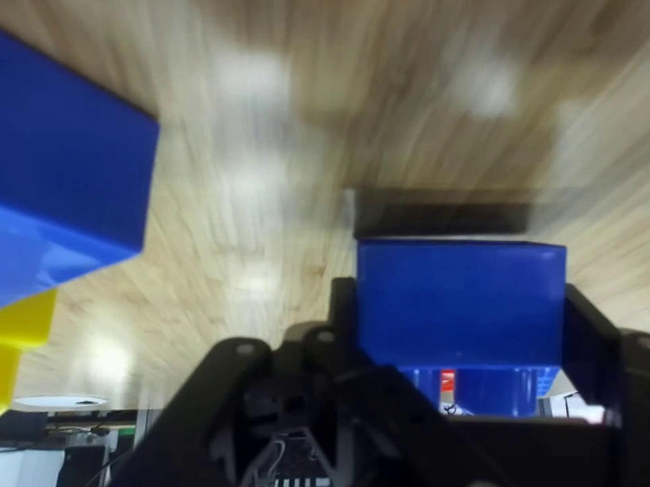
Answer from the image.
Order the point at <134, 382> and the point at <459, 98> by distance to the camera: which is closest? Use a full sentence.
Checking the point at <134, 382> against the point at <459, 98>, the one with less depth is the point at <459, 98>.
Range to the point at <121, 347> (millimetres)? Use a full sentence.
Measured from the camera, the point at <121, 347> is 311 millimetres away.
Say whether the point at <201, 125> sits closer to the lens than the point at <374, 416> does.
No.
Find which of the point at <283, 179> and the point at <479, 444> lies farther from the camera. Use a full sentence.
Seen from the camera, of the point at <283, 179> and the point at <479, 444> the further one is the point at <283, 179>.
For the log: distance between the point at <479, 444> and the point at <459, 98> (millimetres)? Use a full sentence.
Going straight from the point at <479, 444> to the point at <459, 98> covers 67 millimetres.
